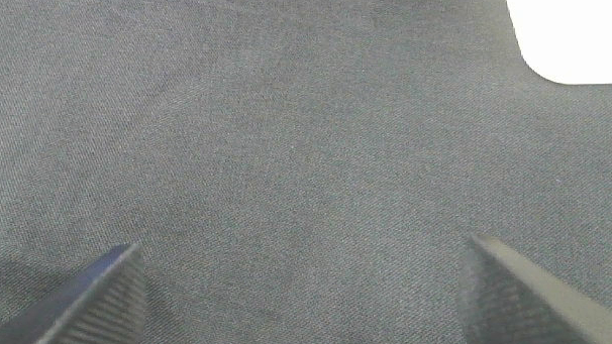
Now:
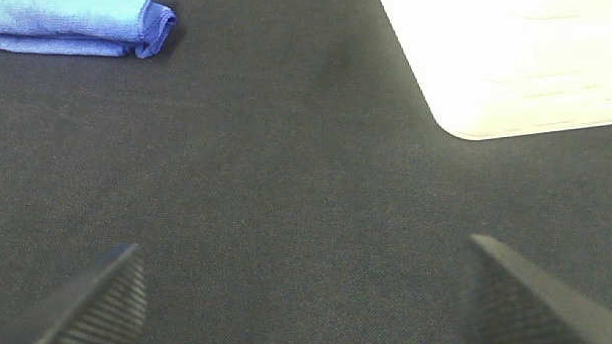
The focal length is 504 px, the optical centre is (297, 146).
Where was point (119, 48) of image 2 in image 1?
out of view
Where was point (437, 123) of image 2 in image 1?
[523, 59]
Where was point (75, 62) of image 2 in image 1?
out of view
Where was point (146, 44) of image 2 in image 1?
out of view
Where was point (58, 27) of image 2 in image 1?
out of view
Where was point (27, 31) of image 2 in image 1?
out of view
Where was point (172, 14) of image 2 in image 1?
out of view
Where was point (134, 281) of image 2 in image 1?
on the gripper
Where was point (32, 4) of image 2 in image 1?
out of view
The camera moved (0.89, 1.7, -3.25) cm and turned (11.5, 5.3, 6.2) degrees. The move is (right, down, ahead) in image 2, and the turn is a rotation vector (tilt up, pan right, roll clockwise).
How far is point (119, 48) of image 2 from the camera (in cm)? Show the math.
Same point in image 1: out of view, so can't triangulate
Depth: about 49.7 cm
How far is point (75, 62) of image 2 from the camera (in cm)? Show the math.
Same point in image 1: out of view, so can't triangulate
Depth: about 49.9 cm
